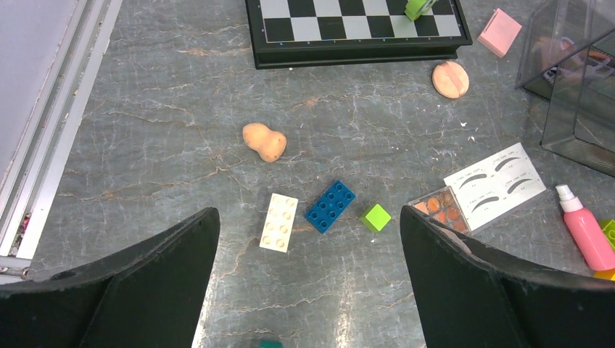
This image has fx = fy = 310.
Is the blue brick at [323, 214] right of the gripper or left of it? right
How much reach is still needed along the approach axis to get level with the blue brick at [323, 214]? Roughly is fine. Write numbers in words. thirteen centimetres
